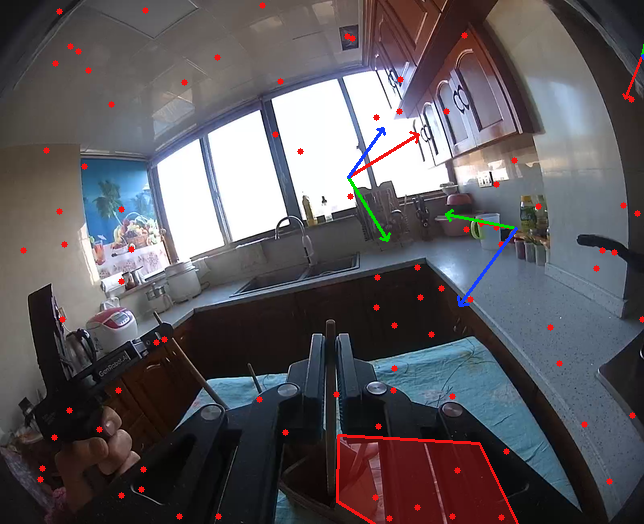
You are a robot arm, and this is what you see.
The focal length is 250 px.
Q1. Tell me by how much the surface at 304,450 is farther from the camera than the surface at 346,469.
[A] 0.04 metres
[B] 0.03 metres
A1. [A] 0.04 metres

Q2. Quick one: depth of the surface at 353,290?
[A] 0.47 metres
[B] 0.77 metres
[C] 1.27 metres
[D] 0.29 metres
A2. [C] 1.27 metres

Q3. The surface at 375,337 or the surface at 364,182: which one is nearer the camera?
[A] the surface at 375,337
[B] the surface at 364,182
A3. [A] the surface at 375,337

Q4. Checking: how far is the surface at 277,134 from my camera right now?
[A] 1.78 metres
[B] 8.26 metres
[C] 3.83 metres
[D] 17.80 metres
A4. [A] 1.78 metres

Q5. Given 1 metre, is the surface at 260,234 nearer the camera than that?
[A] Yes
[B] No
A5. [B] No

